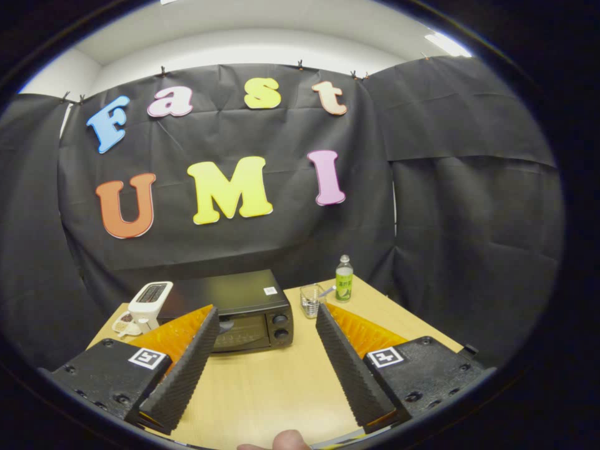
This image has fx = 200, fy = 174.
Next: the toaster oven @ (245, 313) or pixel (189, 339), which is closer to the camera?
pixel (189, 339)

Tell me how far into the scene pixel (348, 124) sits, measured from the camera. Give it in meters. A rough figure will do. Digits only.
0.99

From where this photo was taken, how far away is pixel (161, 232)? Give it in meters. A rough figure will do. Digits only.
0.70

